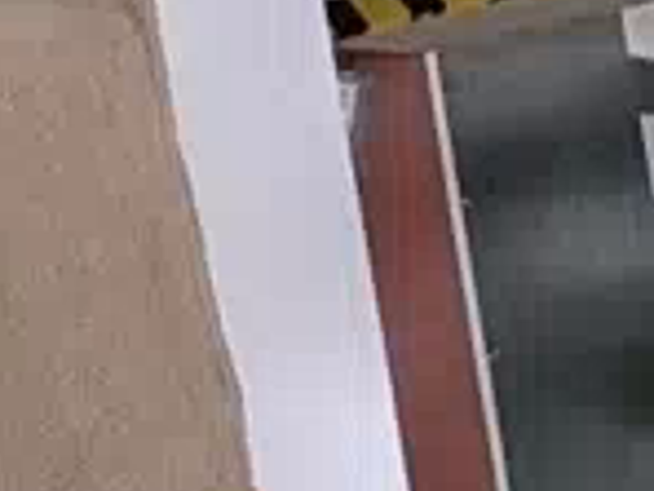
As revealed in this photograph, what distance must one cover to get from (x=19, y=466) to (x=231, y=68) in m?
0.229

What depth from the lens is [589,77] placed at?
5.300 m

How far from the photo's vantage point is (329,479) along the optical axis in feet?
1.634

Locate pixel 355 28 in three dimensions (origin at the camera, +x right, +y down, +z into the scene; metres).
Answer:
(0.063, -0.512, 2.255)

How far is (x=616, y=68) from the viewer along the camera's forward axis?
600.8 cm

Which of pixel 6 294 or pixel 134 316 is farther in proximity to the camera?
pixel 134 316

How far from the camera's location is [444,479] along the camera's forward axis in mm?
2892

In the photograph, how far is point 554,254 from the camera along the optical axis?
164.85 inches

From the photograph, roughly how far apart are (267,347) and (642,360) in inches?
208.71

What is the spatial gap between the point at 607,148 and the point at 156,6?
5278 millimetres

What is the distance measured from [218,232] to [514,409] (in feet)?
10.423

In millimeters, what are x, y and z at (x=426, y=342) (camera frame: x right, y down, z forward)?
(281, 282, 2878)

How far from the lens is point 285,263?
483 mm

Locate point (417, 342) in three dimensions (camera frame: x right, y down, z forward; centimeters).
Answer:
(25.2, 27.8, 283.5)

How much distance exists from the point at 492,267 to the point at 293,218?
9.968 feet

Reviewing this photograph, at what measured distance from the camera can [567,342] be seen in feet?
13.674

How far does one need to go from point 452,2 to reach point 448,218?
3.670 feet

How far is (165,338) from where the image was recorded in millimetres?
383

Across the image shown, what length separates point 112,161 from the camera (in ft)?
1.197

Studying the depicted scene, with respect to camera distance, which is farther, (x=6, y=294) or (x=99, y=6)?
(x=99, y=6)
